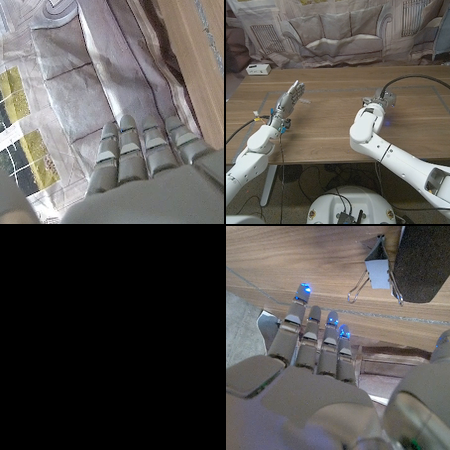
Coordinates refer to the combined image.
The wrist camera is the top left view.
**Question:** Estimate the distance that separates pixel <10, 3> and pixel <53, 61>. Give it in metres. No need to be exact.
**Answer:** It's about 0.29m.

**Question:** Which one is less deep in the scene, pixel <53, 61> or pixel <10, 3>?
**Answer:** Should be pixel <53, 61>.

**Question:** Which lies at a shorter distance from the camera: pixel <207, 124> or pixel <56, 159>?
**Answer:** I'd say pixel <207, 124>.

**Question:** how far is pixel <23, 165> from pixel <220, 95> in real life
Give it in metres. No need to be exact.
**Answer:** Somewhere around 0.51m.

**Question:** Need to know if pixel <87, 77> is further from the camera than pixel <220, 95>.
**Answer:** Yes.

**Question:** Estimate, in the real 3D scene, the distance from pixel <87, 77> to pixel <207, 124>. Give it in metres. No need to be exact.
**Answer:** Somewhere around 0.33m.

